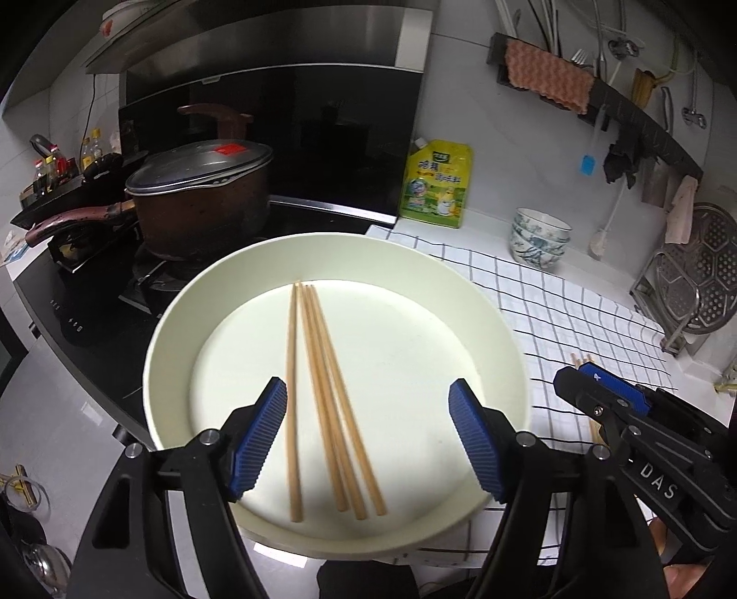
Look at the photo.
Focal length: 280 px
Measured from the camera, the spot at pixel column 535, row 246 is forty-two centimetres away.
The depth of the spot at pixel column 146, row 237 is twenty-five centimetres.
The vector from the spot at pixel column 277, row 103 to the spot at pixel column 535, row 246 has a length of fifty-four centimetres.
In this image, the depth of the spot at pixel column 277, row 103 is roughly forty-one centimetres.
From where the picture was taken, the spot at pixel column 461, row 319 is about twenty-seven centimetres away.
